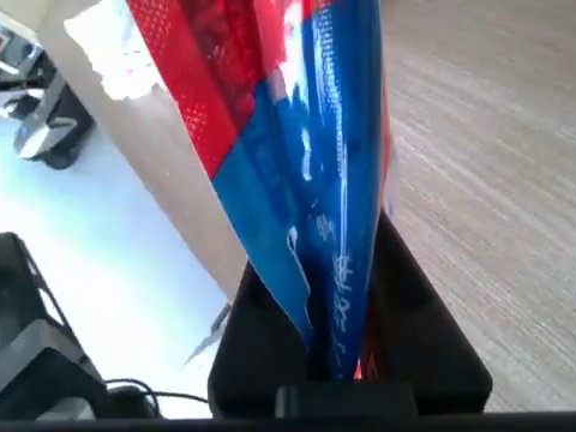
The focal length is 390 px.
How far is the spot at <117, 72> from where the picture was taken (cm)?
46.8 cm

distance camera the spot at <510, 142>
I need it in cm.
26.0 cm

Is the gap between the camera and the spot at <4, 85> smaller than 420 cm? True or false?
True

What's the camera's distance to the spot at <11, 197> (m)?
2.160 m

